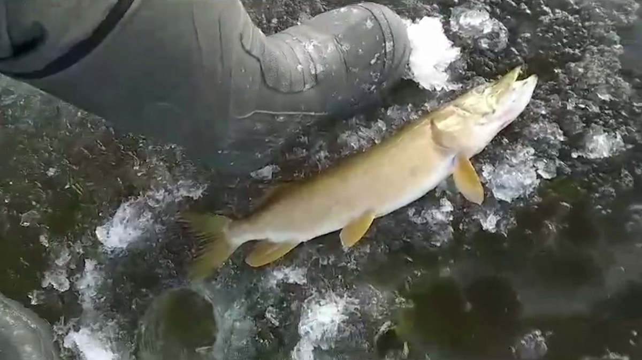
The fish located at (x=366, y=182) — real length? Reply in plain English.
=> I'd say 0.5 m.
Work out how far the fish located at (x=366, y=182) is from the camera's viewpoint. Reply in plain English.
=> That's 1.3 m.
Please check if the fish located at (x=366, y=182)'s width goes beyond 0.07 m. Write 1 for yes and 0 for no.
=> 1
